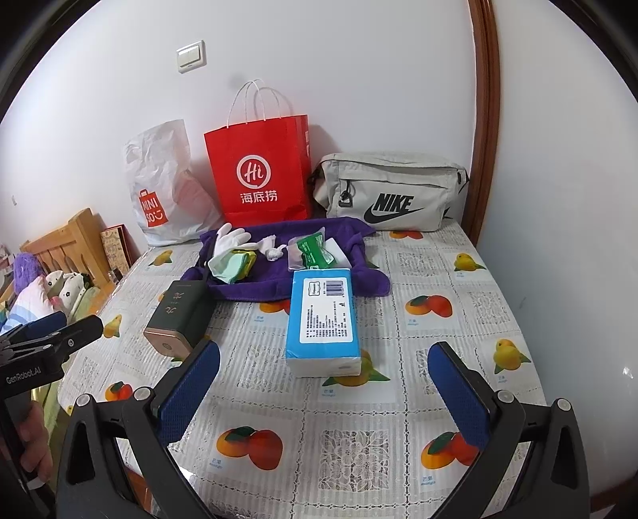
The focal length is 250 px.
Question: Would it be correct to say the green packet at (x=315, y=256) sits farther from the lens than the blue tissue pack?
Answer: Yes

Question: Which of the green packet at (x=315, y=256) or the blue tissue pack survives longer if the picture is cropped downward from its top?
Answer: The blue tissue pack

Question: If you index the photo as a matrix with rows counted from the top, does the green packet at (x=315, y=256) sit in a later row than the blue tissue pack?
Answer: No

